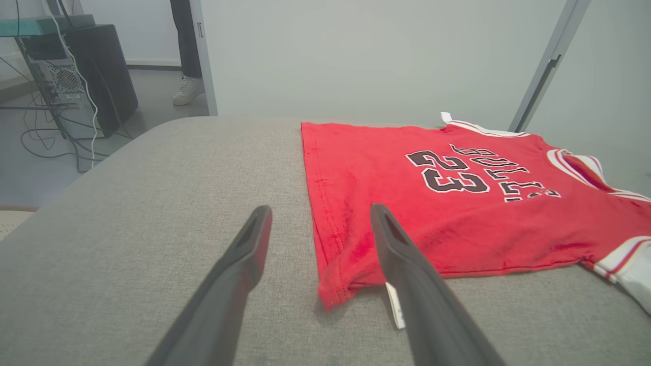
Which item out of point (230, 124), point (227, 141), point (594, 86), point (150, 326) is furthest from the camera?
point (594, 86)

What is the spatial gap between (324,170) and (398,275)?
24.5 cm

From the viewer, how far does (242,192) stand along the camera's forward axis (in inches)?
11.02

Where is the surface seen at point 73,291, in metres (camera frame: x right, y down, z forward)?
(-0.193, 0.088, 0.185)

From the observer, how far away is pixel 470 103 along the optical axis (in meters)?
0.751

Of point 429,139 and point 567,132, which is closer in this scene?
point 429,139

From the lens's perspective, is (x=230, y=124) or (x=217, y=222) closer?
(x=217, y=222)

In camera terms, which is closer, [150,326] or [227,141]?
[150,326]

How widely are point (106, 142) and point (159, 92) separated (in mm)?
1134

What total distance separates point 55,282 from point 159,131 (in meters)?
0.291

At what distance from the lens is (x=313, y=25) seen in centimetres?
62.2

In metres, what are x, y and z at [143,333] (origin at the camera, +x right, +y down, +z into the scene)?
(-0.123, 0.107, 0.167)

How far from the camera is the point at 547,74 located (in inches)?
27.76

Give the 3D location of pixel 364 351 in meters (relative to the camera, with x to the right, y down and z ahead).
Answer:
(0.028, 0.119, 0.169)

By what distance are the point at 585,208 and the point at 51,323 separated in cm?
51.4

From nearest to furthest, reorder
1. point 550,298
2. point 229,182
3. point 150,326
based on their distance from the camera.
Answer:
point 150,326
point 550,298
point 229,182

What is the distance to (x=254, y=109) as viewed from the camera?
743 millimetres

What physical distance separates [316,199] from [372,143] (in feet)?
0.525

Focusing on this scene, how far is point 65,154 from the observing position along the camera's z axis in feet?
3.525

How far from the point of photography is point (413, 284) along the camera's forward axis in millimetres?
69

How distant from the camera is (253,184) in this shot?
0.956ft

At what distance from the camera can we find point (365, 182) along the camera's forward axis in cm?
29.4

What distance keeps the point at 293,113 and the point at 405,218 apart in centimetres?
58.2
